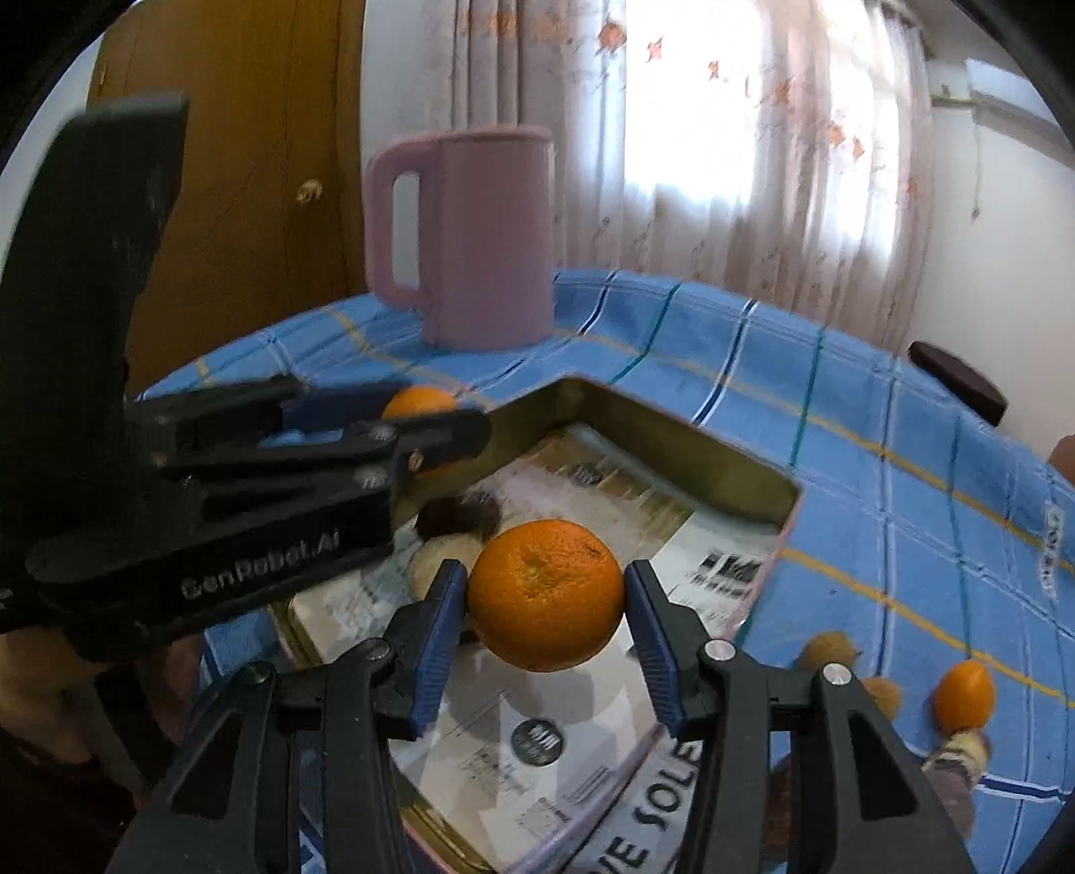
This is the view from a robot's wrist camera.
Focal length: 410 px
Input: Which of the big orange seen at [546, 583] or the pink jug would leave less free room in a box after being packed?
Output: the pink jug
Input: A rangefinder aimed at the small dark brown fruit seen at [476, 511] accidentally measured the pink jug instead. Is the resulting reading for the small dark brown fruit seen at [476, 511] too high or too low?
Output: too high
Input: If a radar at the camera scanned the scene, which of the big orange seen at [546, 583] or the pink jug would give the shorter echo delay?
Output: the big orange
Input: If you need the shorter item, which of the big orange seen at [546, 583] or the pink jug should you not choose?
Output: the pink jug
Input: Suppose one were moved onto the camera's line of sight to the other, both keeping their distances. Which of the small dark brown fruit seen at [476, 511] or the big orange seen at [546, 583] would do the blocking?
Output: the big orange
